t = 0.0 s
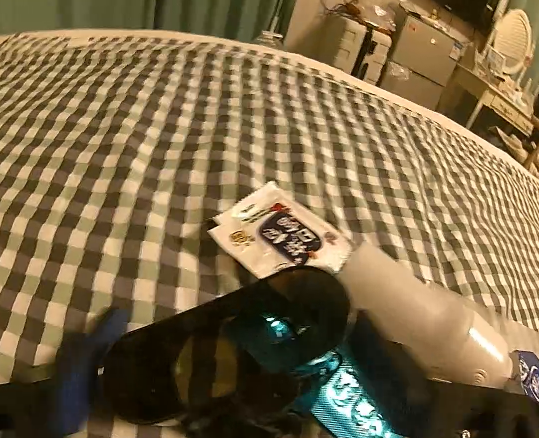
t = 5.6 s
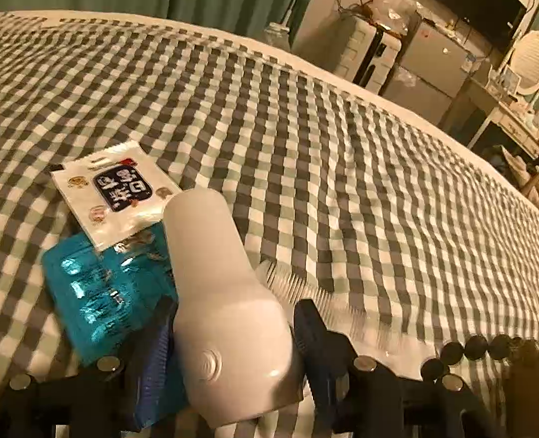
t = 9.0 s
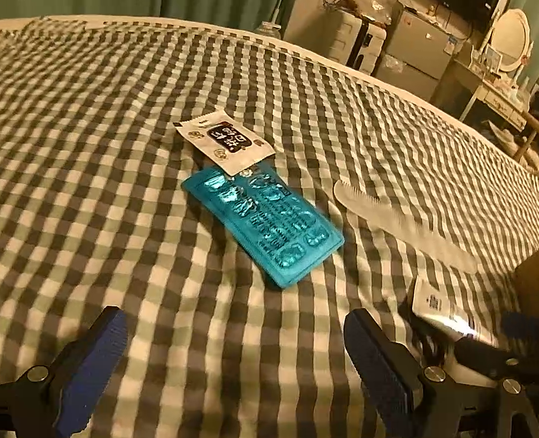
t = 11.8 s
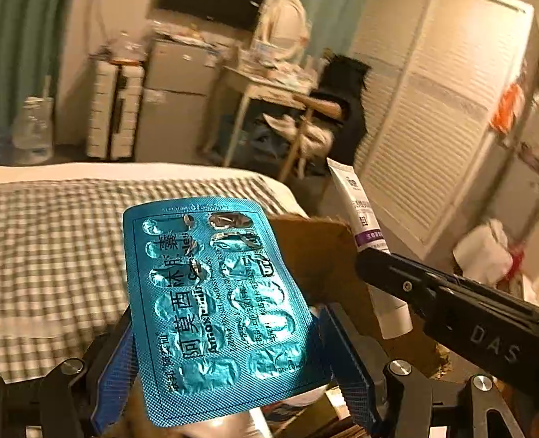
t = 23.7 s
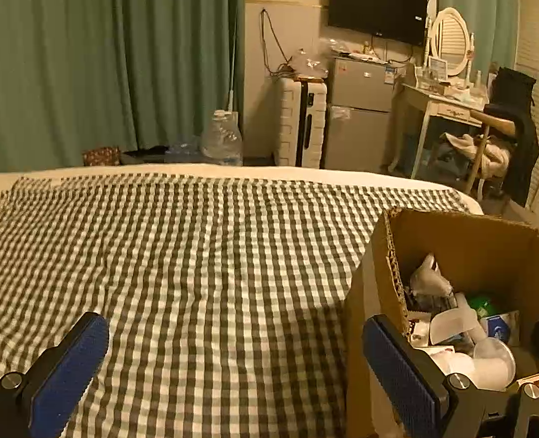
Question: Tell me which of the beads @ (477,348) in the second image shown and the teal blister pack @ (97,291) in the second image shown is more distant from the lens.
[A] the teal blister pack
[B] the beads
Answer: [B]

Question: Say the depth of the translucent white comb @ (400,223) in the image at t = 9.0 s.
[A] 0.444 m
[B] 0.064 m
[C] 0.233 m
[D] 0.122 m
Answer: [C]

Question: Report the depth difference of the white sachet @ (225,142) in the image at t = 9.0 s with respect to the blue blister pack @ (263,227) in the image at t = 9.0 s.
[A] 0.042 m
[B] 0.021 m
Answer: [A]

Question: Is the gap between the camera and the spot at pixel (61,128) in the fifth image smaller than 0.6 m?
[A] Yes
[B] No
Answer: [B]

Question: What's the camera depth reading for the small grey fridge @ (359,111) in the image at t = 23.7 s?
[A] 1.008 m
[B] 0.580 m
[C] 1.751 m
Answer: [C]

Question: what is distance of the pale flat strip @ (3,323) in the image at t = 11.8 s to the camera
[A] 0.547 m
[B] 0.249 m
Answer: [B]

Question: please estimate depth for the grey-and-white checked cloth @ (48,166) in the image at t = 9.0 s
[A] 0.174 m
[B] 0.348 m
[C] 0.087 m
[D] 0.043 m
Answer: [A]

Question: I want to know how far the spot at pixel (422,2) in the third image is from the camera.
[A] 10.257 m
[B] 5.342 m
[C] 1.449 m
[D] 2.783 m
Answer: [C]

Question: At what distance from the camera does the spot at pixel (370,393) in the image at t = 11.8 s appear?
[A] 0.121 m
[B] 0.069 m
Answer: [B]

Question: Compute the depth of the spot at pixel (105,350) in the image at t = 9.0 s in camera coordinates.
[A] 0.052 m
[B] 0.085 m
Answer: [B]

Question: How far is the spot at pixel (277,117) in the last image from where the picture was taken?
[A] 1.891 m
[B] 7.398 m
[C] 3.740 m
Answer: [A]

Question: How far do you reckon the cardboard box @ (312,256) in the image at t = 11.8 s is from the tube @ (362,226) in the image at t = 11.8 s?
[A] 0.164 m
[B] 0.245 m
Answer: [B]

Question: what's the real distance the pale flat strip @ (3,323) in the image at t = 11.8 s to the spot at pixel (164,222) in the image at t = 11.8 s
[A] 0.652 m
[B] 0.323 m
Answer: [B]

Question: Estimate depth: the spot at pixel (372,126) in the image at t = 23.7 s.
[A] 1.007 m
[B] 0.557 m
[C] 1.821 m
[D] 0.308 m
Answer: [C]

